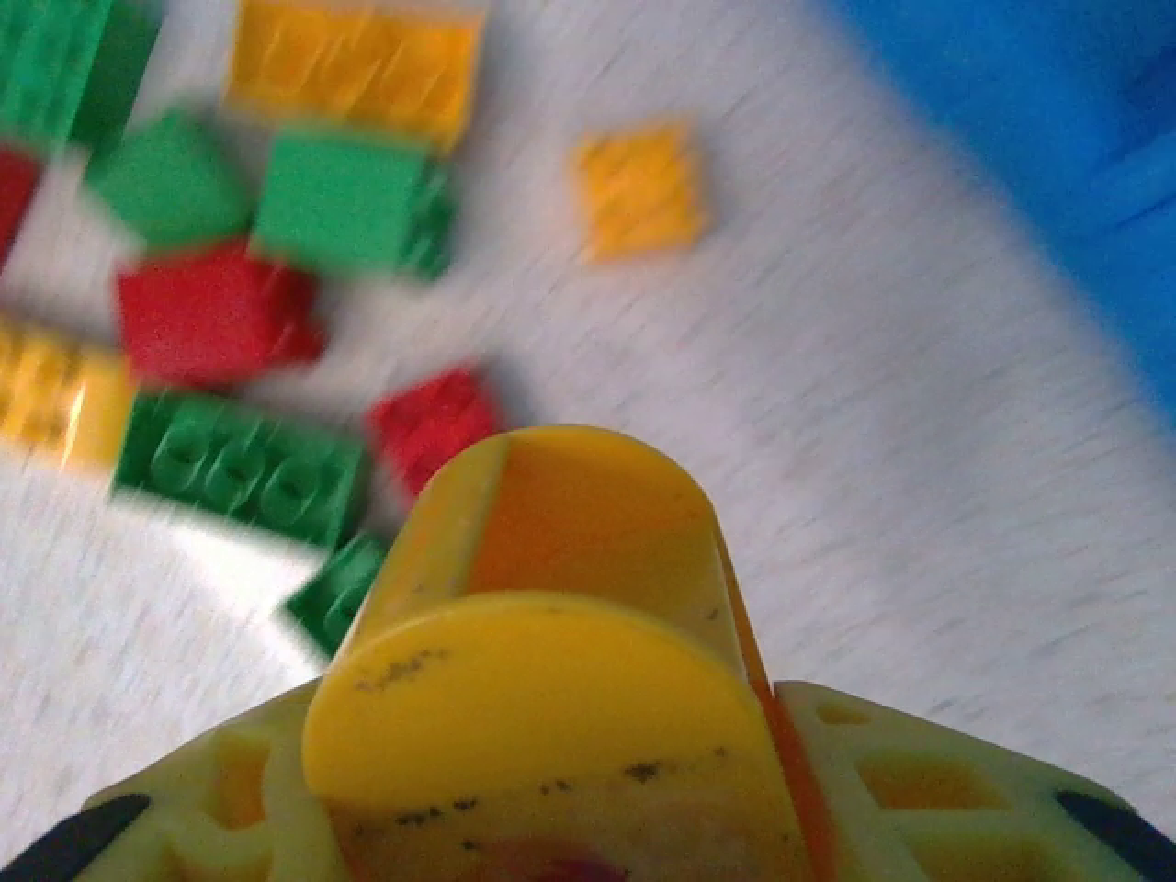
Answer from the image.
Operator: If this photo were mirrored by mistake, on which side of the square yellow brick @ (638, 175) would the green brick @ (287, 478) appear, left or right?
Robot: Right
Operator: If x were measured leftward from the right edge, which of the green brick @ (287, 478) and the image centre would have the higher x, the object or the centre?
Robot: The object
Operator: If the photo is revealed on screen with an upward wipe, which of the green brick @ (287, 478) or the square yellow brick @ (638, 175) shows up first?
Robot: The green brick
